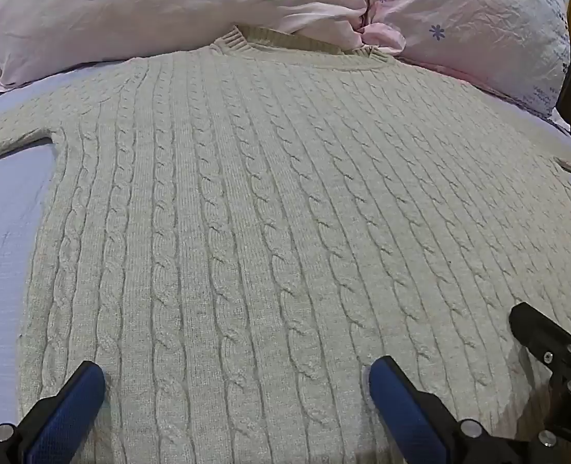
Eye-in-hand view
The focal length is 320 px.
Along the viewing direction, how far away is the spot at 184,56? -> Its depth is about 29.1 cm.
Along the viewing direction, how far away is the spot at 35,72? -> Its depth is about 26.7 cm.
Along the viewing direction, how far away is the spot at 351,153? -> Its depth is about 18.6 cm.
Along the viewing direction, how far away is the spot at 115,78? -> Its depth is about 25.0 cm.
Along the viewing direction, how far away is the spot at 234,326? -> Its depth is about 10.8 cm.
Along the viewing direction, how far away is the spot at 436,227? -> Its depth is about 15.4 cm.
